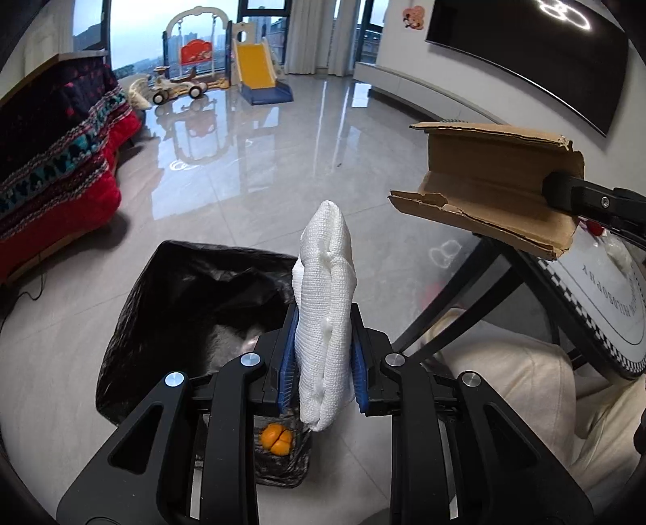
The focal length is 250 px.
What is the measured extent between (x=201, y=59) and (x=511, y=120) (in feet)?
9.412

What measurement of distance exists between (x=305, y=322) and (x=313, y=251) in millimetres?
24

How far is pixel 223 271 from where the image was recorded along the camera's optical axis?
423 millimetres

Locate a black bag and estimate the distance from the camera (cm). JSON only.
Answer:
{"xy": [193, 291], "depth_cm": 43.9}

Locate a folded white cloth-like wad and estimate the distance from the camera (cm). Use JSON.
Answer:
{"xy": [325, 291], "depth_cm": 8.2}

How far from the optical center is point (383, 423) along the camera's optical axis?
0.427 metres

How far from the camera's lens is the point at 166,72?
1547 mm

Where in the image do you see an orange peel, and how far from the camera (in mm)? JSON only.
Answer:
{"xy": [276, 439], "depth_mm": 345}

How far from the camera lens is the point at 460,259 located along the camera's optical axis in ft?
2.514

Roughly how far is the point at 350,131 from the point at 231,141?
69.4cm

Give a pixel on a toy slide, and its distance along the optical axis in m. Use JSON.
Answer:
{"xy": [258, 68], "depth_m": 1.766}

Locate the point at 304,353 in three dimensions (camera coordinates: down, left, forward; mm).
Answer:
(33, 7, 81)

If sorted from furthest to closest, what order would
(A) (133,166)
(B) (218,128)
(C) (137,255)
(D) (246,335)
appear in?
(B) (218,128) → (A) (133,166) → (C) (137,255) → (D) (246,335)

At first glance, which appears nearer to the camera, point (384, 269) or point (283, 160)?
point (384, 269)

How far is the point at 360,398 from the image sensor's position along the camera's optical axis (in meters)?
0.069

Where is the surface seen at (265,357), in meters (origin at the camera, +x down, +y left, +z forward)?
(0.034, 0.020, 0.080)

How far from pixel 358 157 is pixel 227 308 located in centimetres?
96.2

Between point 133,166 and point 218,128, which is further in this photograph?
point 218,128

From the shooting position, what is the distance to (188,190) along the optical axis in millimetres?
824

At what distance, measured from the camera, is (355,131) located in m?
1.369

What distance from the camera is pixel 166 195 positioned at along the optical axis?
31.22 inches

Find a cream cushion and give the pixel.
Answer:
(505,384)
